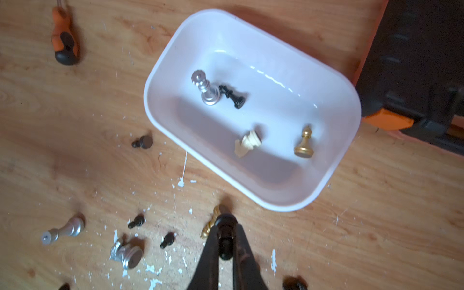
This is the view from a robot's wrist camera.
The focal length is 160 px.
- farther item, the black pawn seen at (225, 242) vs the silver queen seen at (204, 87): silver queen
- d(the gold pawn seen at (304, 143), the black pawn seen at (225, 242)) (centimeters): 18.2
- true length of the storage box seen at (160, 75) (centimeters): 24.8
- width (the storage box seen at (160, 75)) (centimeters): 16.7
